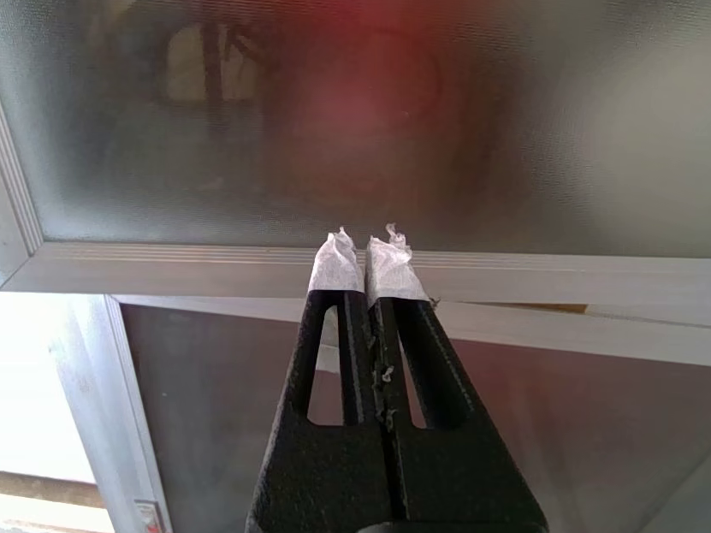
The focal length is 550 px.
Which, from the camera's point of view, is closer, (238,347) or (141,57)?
(141,57)

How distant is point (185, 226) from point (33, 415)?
694mm

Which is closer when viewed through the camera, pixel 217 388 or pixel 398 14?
pixel 398 14

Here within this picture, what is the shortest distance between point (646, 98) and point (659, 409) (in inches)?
9.83

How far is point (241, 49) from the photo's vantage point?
0.919ft

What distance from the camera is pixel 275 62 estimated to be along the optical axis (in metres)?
0.282

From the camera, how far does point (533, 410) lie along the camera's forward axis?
17.11 inches

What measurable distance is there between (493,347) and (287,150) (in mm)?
201

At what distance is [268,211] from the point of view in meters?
0.341

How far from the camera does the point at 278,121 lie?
302mm

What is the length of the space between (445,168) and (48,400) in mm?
773

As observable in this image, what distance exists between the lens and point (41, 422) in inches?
33.56

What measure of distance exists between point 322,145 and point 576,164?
14.2 cm

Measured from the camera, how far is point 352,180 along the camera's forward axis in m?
0.323

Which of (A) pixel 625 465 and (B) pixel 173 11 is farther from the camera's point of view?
(A) pixel 625 465

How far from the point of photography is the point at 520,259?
356 mm

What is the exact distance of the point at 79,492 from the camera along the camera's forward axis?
0.962 meters

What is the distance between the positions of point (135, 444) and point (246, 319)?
207 millimetres

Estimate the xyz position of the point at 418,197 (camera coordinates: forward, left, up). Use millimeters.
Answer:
(327, -36, 40)

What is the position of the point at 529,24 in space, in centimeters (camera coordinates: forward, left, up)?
(27.2, -8.3, 11.6)

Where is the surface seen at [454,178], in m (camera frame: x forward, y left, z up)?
(0.319, -0.056, 0.050)
